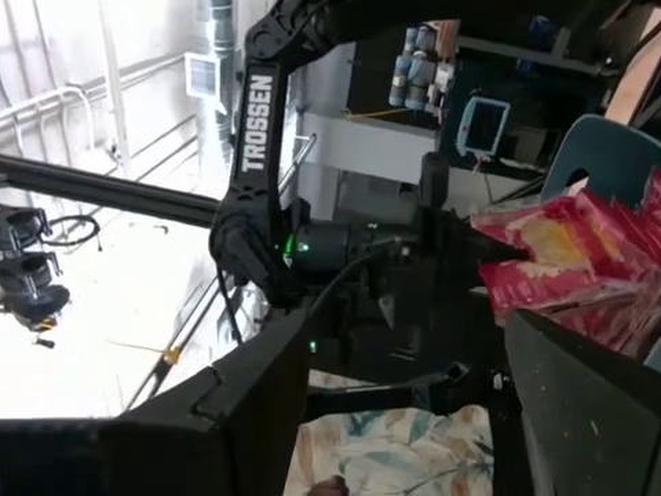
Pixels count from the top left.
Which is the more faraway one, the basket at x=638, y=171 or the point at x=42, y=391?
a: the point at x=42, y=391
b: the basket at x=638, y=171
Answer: a: the point at x=42, y=391
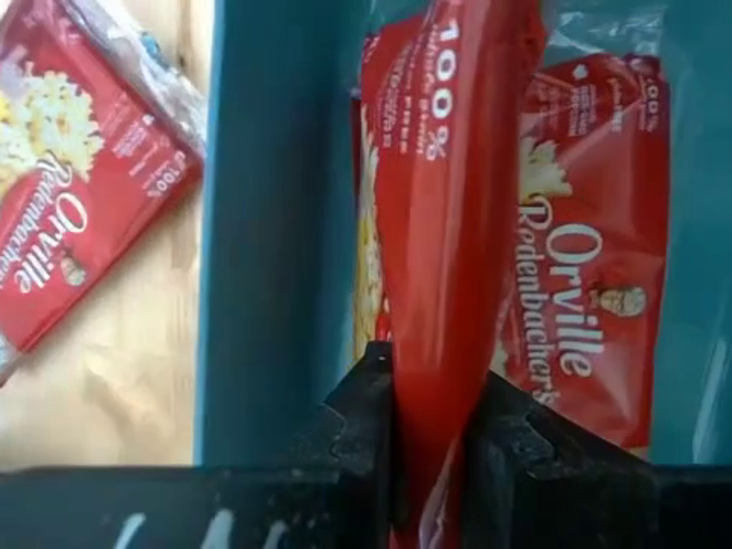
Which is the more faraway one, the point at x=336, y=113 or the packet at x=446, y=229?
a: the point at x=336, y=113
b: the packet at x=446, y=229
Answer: a: the point at x=336, y=113
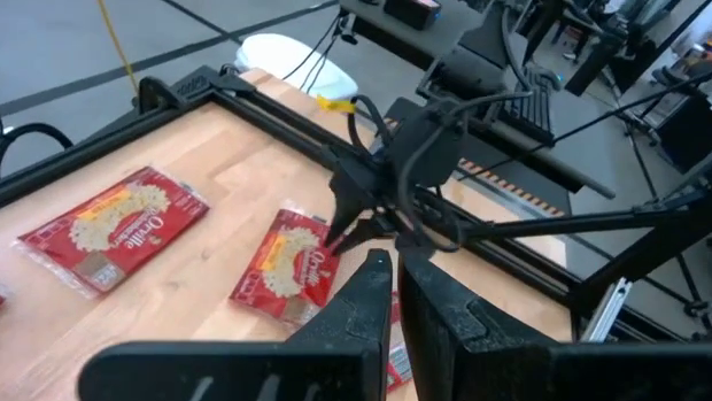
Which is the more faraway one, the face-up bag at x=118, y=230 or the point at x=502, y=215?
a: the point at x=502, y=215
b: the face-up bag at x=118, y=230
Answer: a: the point at x=502, y=215
